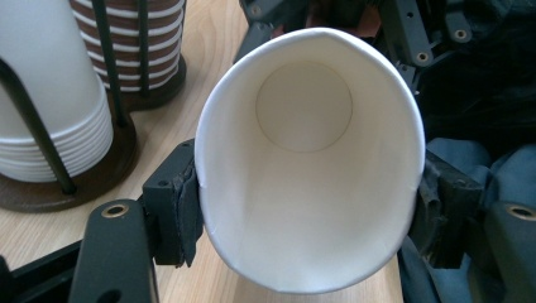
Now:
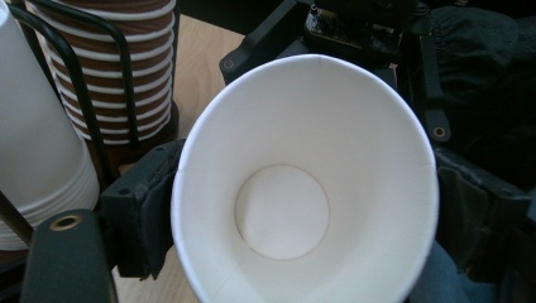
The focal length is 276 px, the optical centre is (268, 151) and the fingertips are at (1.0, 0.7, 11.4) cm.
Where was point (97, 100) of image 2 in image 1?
[114, 42]
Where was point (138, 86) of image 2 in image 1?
[152, 29]
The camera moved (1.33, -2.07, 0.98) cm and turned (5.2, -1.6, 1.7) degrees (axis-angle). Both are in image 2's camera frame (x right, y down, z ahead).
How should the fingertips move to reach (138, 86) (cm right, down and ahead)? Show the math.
Same point in image 1: (152, 29)
Lens distortion: small
With the camera's turn undone = (152, 29) rotated by (-5.2, 1.6, -1.7) degrees = (162, 62)
Parallax in x = 162 - 138 = 24 px
Pixels from centre = 162 - 268 = -106 px
Depth = (focal length * move right - pixels from centre * move ahead) / parallax = (276 * 1.33 - (-106) * 0.98) / 24 = (367.08 - (-103.88)) / 24 = 470.96 / 24 = 19.6 cm
Right of the camera = (x - centre x) * depth / focal length = (138 - 268) * 19.6 / 276 = -9.2 cm
Down from the camera = (y - centre y) * depth / focal length = (86 - 151) * 19.6 / 276 = -4.6 cm
Offset = (right, down, depth) - fingertips = (-9.2, -4.6, 19.6) - (1.0, 0.7, 11.4) = (-10.2, -5.3, 8.2) cm
Between the fingers? no
